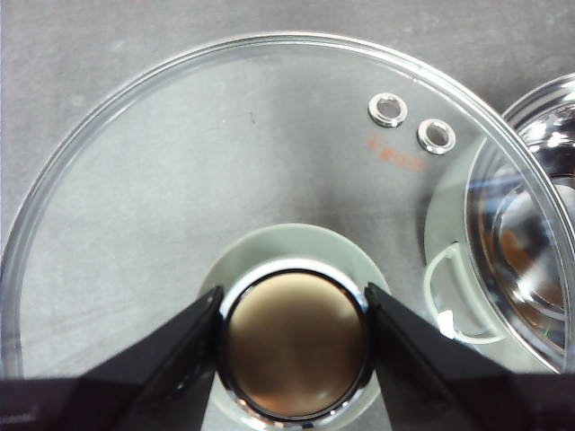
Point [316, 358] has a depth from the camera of 11 cm.
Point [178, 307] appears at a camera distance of 44 cm.
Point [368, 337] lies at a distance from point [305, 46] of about 14 cm.
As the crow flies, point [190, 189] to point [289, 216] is 12 cm.
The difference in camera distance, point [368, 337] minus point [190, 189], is -36 cm.
